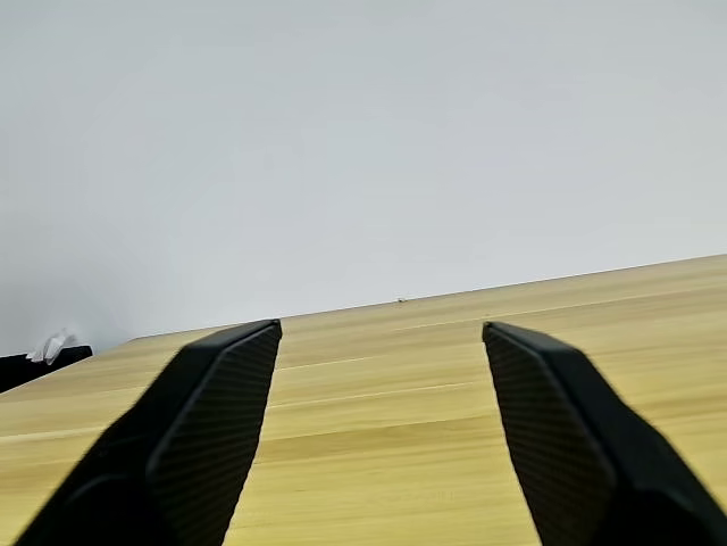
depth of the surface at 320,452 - 11.2 in
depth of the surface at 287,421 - 13.2 in
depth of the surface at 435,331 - 21.0 in
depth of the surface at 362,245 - 28.4 in
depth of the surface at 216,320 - 30.7 in
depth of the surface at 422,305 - 27.0 in
